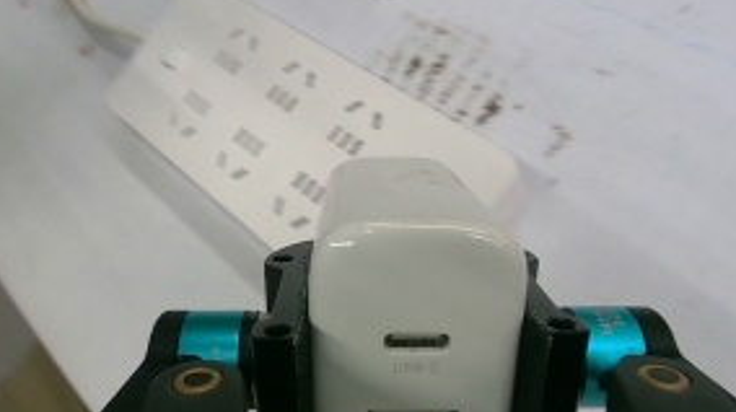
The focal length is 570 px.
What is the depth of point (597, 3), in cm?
24.2
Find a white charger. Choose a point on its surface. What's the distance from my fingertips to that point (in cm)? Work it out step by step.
Where the fingertips would meet: pixel (380, 286), depth ≈ 11.2 cm
White charger: pixel (418, 268), depth ≈ 7.8 cm
Ahead = object depth - fingertip depth = 7.8 - 11.2 = -3.4 cm
Right of the fingertips ≈ 0.3 cm
Down from the fingertips ≈ -0.4 cm
Total distance = √(ahead² + right² + down²) = √((-3.4)² + 0.3² + (-0.4)²) = 3.4 cm
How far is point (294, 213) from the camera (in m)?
0.24
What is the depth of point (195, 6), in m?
0.30
